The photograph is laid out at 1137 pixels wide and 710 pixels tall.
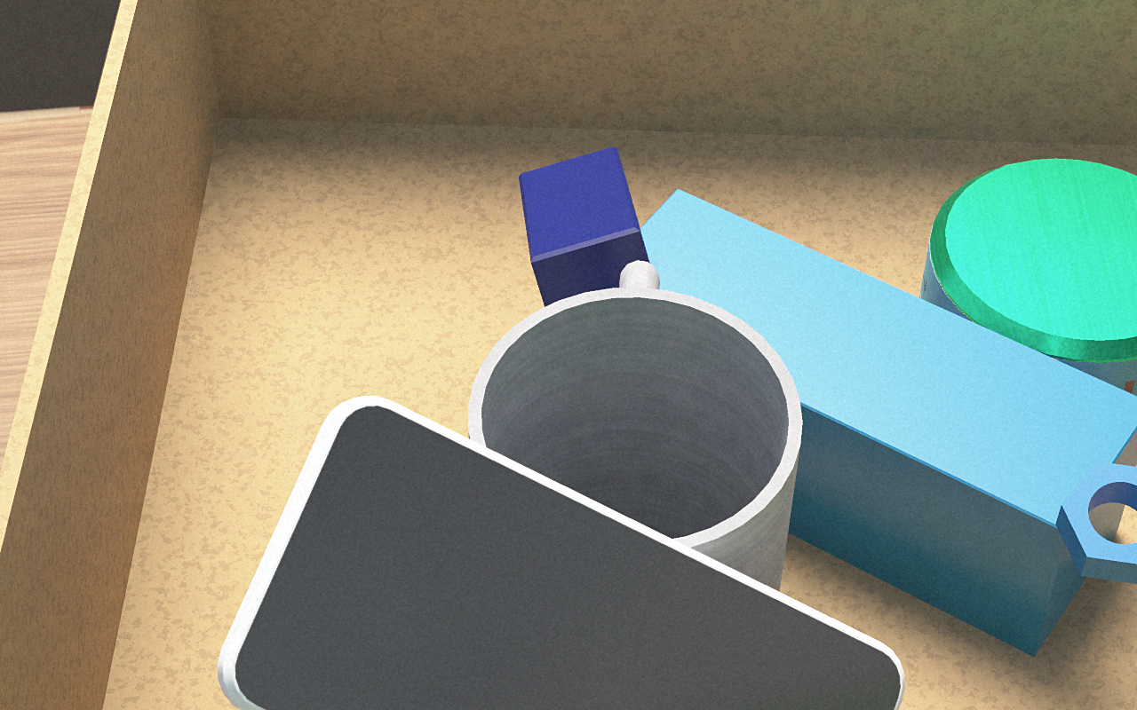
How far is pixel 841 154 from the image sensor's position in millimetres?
769

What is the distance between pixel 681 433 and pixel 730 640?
0.311 ft

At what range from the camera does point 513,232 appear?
74.1 centimetres

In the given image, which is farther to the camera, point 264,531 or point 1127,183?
point 1127,183

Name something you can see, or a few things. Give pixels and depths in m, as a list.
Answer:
- block (580, 224): 0.619 m

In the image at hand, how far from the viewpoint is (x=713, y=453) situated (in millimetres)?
579

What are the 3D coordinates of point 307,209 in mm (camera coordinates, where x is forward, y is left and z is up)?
(747, 83, 46)

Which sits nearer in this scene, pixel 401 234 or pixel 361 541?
pixel 361 541

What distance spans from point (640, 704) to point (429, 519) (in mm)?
60

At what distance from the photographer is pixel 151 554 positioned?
0.65 m

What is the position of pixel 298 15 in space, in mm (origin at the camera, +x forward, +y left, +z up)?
(745, 86, 107)

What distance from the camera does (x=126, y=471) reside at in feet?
2.09

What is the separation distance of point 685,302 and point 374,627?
120 millimetres

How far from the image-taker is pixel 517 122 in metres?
0.78

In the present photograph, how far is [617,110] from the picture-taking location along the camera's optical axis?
77.0 cm

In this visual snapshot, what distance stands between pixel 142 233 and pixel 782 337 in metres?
0.18

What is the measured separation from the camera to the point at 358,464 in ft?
1.54
